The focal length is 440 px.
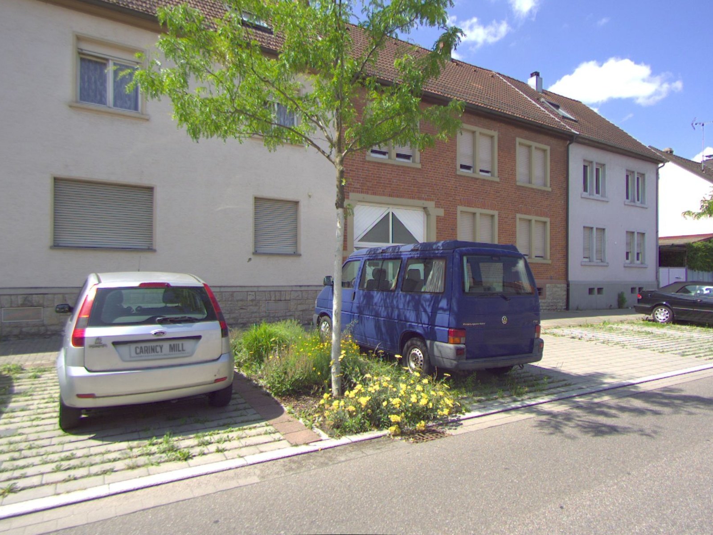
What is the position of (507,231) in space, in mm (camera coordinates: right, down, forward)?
(5895, -1337, 17198)

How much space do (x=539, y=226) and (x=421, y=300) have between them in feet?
46.7

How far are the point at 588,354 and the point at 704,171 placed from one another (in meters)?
27.6

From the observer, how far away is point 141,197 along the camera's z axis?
34.2 feet

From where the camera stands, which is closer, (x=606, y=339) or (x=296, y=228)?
(x=606, y=339)

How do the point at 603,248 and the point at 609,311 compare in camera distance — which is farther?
the point at 603,248

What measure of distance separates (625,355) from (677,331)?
4906 mm

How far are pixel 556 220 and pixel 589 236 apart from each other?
2.58 m

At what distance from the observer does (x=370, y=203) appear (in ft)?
46.2

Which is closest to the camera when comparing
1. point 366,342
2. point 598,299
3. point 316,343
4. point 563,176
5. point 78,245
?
point 316,343

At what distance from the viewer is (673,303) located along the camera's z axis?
48.1 ft

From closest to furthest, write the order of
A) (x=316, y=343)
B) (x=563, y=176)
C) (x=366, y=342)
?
(x=316, y=343) < (x=366, y=342) < (x=563, y=176)

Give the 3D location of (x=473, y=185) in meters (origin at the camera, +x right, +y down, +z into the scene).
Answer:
(4.28, -2.88, 16.20)

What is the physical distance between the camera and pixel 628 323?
13447mm

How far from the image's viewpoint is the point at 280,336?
23.0 feet

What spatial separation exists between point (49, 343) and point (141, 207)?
11.7 feet

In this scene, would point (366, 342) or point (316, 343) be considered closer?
point (316, 343)

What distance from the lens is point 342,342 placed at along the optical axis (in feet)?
21.1

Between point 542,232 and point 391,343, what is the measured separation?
46.0 feet

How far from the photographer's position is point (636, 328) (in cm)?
1244

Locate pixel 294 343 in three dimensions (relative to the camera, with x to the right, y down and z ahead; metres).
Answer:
(-0.91, 1.08, 6.40)

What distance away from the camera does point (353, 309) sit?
7753 mm

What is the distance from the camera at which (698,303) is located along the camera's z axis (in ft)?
45.8
